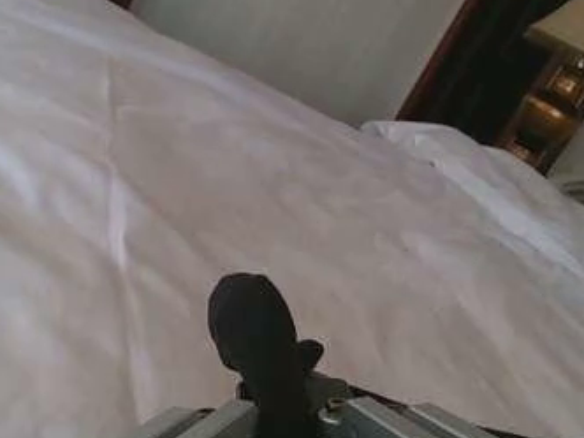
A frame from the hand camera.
Determine the additional camera distance of pixel (384,259) over pixel (108,433). (Unit: cm) Around 44.2 centimeters
Determine the additional camera distance of pixel (349,148) over pixel (336,298). (Unit: cm) Around 64.0 centimeters
Determine the additional camera distance of pixel (81,92) over pixel (67,211). (Unit: cm) Around 23.1 centimeters
Estimate, in the real 3D scene, the distance from pixel (81,92) to pixel (108,433). (Unit: cm) Around 48.8 centimeters
